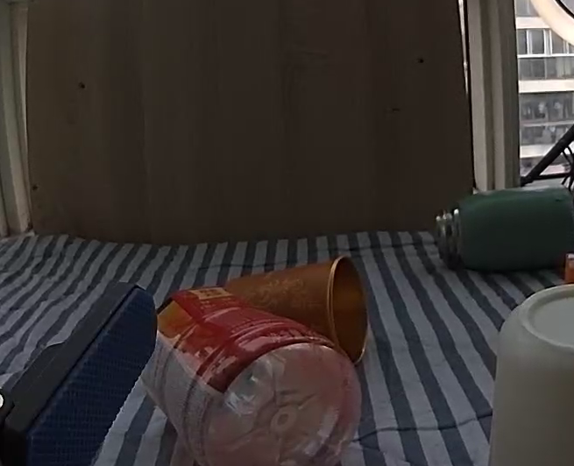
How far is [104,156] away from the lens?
0.632 metres

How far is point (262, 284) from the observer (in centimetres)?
35.5

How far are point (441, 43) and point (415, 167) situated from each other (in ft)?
0.485

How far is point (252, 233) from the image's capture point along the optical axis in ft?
2.070

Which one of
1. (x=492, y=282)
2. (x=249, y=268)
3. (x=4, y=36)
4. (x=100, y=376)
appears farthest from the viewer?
(x=4, y=36)

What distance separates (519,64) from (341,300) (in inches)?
19.49

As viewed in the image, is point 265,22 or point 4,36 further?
point 4,36

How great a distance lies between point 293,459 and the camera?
0.233 metres

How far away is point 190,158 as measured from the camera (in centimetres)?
62.2

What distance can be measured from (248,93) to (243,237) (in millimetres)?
167

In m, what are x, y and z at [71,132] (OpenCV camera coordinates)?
(-0.273, -0.113, 0.631)

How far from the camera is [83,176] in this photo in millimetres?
640

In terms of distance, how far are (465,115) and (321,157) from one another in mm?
174

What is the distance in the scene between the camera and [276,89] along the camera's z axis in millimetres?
598

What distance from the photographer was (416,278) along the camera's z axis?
1.539 feet

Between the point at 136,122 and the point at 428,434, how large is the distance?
49.3 cm

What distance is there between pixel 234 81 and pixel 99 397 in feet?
1.797

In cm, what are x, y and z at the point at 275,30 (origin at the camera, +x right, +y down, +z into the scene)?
(-1.7, -22.9, 58.6)

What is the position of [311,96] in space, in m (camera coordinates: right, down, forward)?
(0.027, -0.153, 0.596)

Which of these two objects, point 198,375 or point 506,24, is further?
point 506,24

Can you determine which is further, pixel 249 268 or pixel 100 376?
pixel 249 268

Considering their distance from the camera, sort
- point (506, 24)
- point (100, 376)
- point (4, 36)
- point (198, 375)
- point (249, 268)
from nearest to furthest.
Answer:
point (100, 376), point (198, 375), point (249, 268), point (506, 24), point (4, 36)

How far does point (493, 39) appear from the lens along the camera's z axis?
623 millimetres
